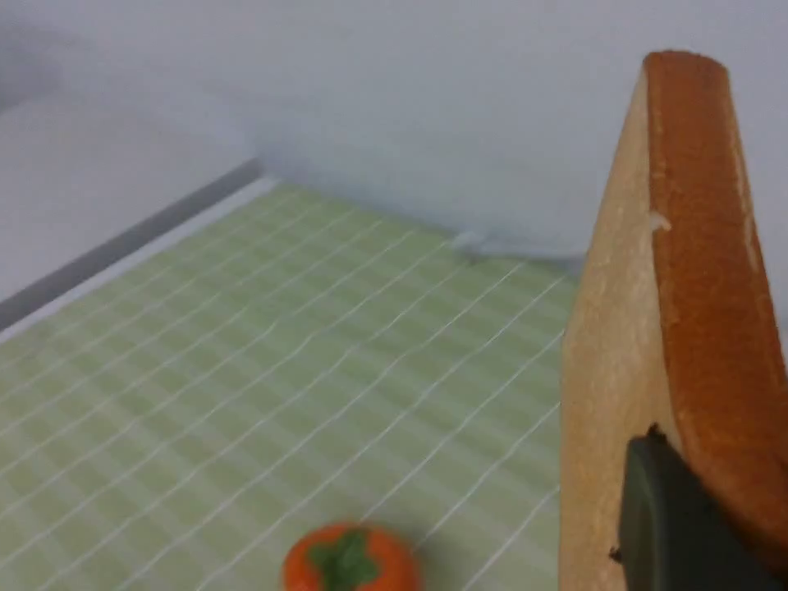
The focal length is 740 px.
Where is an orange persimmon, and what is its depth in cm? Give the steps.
Position in the image: (350, 556)
Endpoints: (286, 556), (413, 556)
Size in pixels = 413 - 286 = 127 px
Real size ≈ 8.8 cm
Depth = focal length × real size / size in pixels = 740 × 8.8 / 127 = 51.3 cm
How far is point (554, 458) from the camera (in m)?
0.561
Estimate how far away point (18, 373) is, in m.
0.760
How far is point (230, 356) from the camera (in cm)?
71.9
